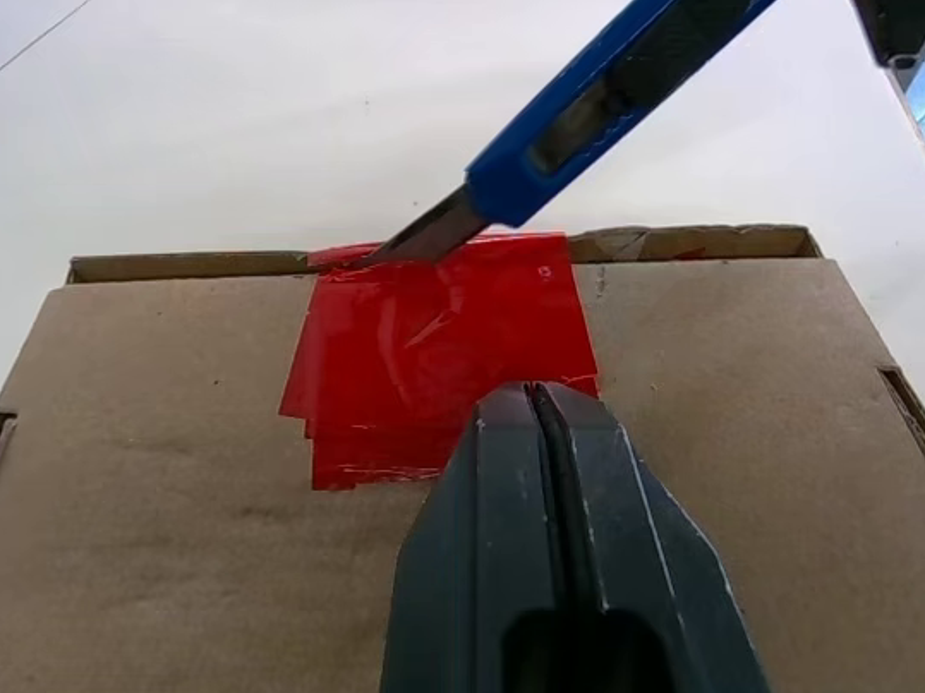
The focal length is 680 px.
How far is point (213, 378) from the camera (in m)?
0.112
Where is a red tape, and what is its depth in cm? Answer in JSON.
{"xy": [438, 349], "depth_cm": 11.4}
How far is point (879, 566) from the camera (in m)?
0.091
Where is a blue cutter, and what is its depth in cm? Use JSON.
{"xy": [623, 81], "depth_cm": 10.1}
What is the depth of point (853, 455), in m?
0.101
